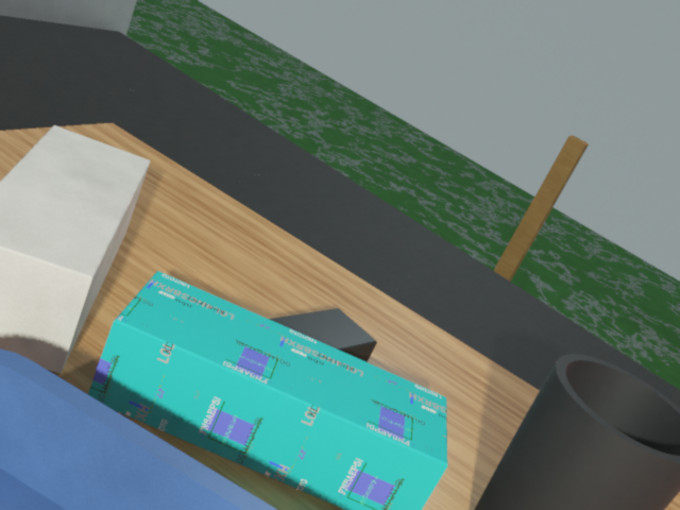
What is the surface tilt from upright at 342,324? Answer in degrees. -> 90 deg
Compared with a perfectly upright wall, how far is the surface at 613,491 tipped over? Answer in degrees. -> 2 deg
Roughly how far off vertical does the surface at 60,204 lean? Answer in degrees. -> 90 deg
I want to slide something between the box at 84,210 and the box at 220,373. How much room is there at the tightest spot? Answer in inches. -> 0.6 in
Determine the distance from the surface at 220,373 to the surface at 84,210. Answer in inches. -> 4.5 in
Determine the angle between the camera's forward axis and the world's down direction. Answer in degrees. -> 68 deg
